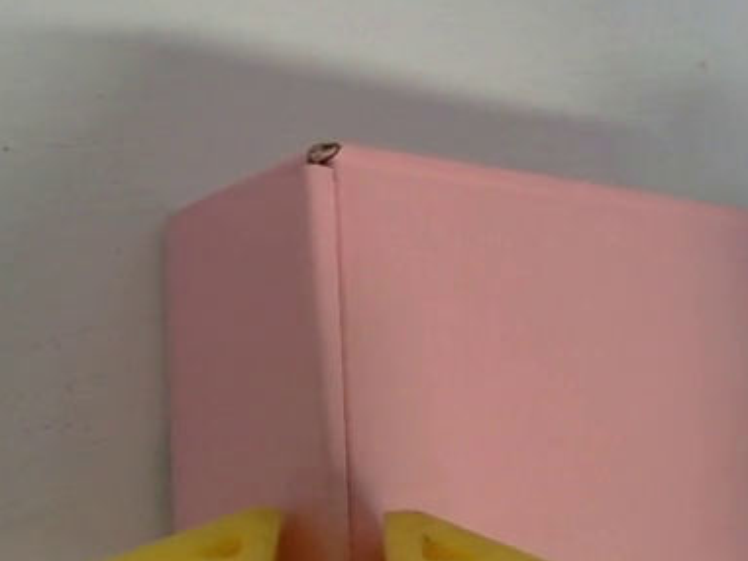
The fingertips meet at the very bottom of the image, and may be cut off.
> Please report the left/right offset of the paper box near (564, 383) from the gripper. No need to be exact. Tell me briefly.
Close to 4 cm to the right.
> Robot, how far forward along the gripper's pointing direction is the paper box near (564, 383) from your fingertips? No need to be exact. Tell me briefly.
3 cm or so.
